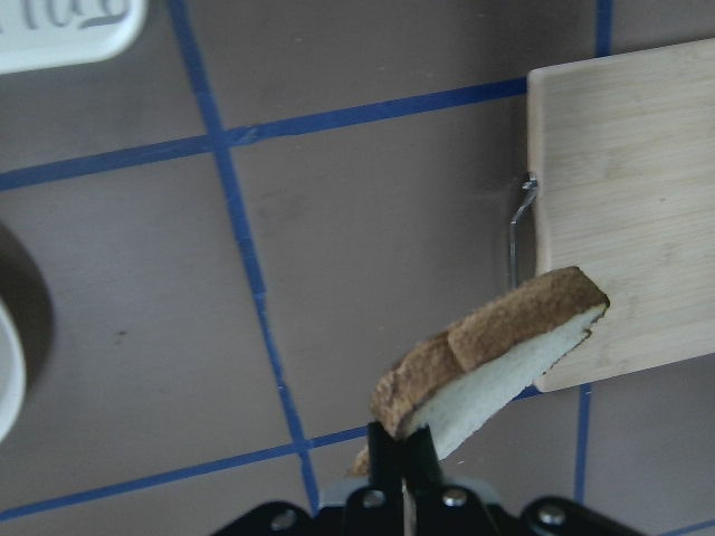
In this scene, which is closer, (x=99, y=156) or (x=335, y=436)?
(x=99, y=156)

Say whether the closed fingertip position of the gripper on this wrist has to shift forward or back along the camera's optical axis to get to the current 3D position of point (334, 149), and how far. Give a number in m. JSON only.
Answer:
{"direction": "forward", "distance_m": 0.150}

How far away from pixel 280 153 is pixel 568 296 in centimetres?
20.1

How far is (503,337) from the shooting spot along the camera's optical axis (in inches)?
5.77

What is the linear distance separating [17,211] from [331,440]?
264 millimetres

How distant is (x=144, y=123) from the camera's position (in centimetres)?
28.7

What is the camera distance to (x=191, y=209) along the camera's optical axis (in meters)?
0.311

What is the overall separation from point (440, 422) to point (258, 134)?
203 mm

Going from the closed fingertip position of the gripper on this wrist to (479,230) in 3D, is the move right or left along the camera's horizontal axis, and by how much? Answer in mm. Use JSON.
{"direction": "right", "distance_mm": 69}

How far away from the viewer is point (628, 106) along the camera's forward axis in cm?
31.3

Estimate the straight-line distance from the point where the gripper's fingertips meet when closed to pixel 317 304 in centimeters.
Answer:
19.9

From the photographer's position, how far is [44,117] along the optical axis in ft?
0.909

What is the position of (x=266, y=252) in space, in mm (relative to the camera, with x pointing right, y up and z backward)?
(-59, 10, -331)

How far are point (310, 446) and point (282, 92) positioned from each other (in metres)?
0.262

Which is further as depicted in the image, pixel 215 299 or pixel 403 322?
pixel 403 322

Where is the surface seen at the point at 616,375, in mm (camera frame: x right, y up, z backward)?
(199, -84, -404)

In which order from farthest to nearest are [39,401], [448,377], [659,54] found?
[39,401] > [659,54] > [448,377]

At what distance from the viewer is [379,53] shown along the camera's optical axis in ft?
0.955

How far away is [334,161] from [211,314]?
0.129m

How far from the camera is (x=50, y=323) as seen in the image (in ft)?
1.071

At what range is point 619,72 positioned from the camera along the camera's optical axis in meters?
0.304

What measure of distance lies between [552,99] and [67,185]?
0.284 m

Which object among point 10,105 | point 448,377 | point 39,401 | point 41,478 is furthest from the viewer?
point 41,478

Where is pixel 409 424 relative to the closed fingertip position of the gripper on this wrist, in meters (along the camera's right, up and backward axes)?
(0.002, 0.014, 0.015)

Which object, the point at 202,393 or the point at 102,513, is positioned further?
the point at 102,513

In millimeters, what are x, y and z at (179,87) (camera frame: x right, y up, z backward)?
(-98, 98, -282)

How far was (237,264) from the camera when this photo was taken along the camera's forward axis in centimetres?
33.0
